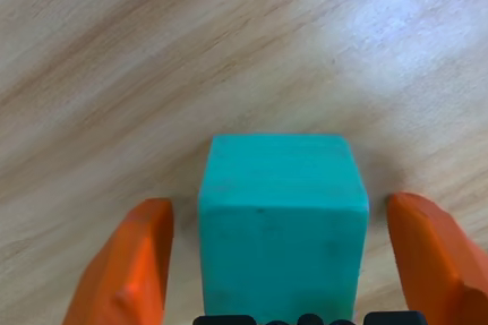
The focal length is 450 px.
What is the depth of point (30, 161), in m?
0.145
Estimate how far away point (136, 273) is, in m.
0.101
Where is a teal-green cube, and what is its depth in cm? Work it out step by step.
Pixel: (282, 199)
Edges: (199, 229), (366, 229)
Apparent size = 366 - 199 = 167 px
Actual size ≈ 3.9 cm
Depth = focal length * actual size / apparent size = 450 * 3.9 / 167 = 10.5 cm
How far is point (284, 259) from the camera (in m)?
0.108
